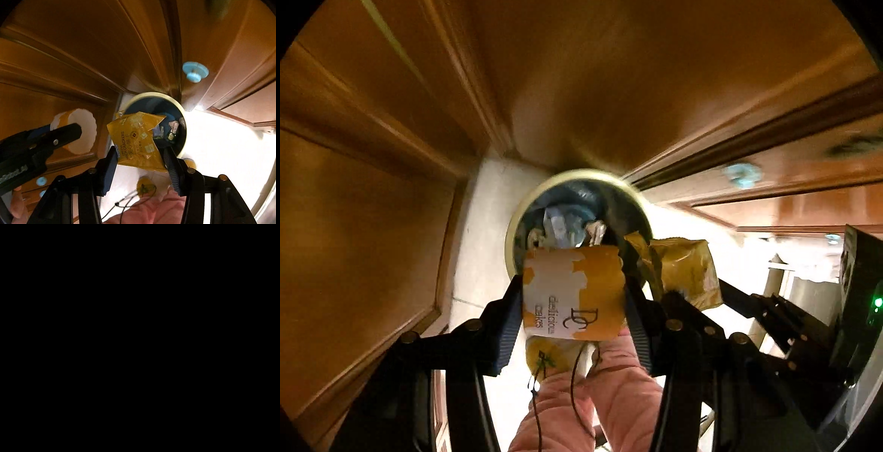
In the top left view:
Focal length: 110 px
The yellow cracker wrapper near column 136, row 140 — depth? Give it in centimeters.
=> Around 11.2 centimeters
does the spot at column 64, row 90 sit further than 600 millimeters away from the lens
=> Nope
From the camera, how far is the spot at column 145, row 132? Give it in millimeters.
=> Around 114 millimeters
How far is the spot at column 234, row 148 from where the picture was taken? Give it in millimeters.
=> Around 391 millimeters
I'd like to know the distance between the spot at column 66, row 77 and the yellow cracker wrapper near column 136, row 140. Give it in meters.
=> Around 0.314 meters
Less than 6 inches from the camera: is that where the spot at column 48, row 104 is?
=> Nope
